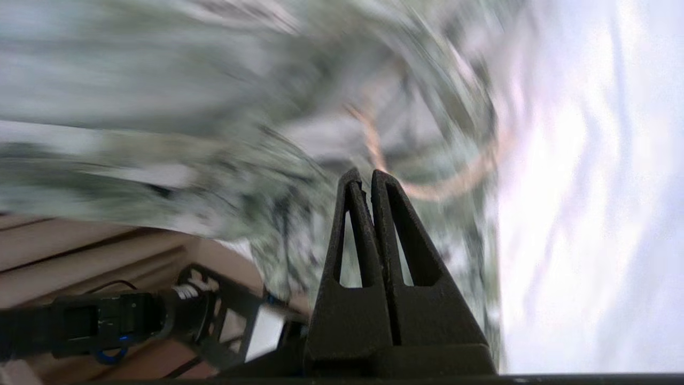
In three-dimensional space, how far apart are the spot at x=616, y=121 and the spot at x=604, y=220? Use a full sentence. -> Taking depth into account, the spot at x=616, y=121 and the spot at x=604, y=220 are 0.084 m apart.
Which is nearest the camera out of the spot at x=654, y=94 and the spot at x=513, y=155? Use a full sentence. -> Of the spot at x=654, y=94 and the spot at x=513, y=155, the lower depth value goes to the spot at x=654, y=94.
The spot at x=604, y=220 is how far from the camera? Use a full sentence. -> The z-distance from the camera to the spot at x=604, y=220 is 0.289 m.
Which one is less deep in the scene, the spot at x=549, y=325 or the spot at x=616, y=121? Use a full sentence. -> When the spot at x=549, y=325 and the spot at x=616, y=121 are compared by distance to the camera, the closer is the spot at x=616, y=121.
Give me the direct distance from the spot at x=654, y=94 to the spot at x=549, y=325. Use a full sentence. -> The spot at x=654, y=94 and the spot at x=549, y=325 sit about 0.225 m from each other.
